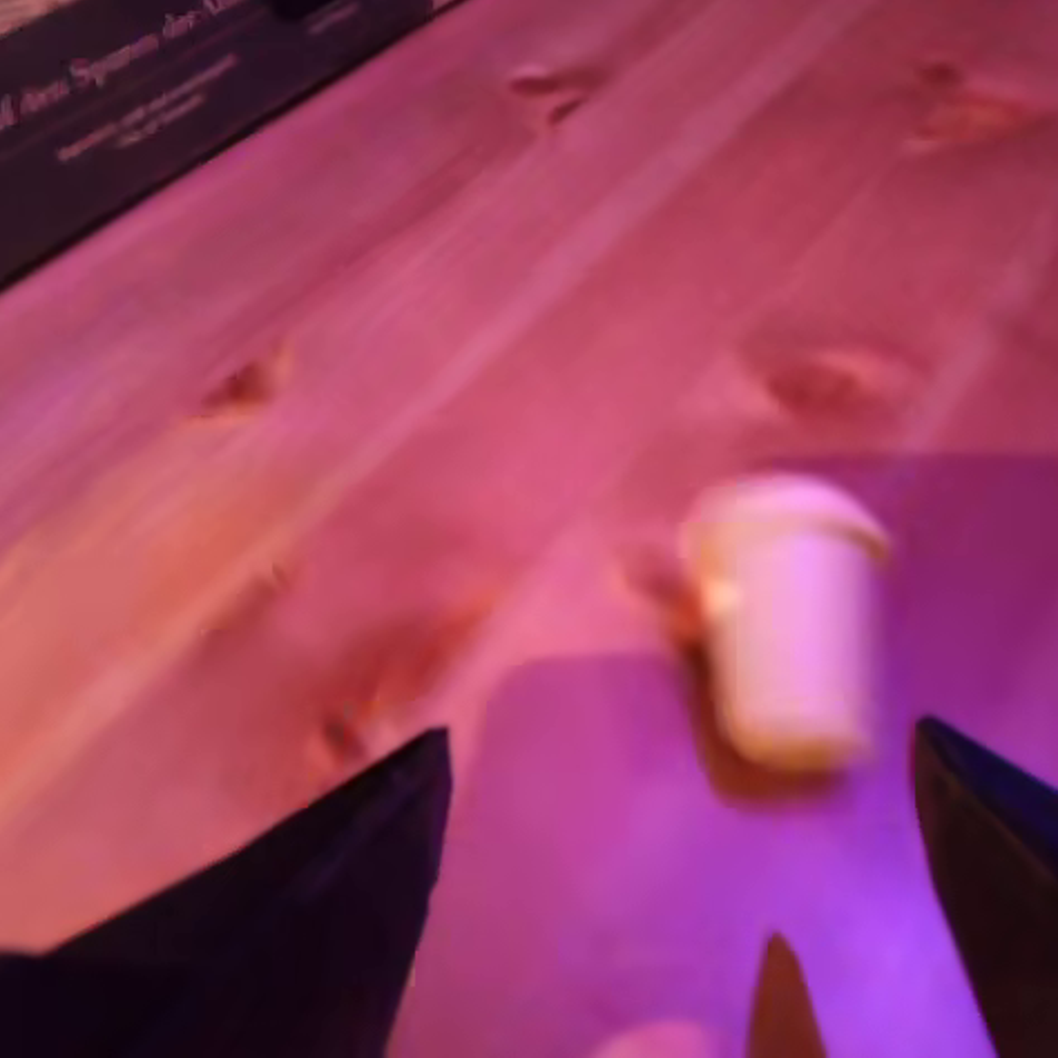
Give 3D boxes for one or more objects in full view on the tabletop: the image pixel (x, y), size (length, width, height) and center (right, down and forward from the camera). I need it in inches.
- white plastic cup: [786, 570], [2.6, 1.4, 1.4], [1.8, 0.4, 7.4] in

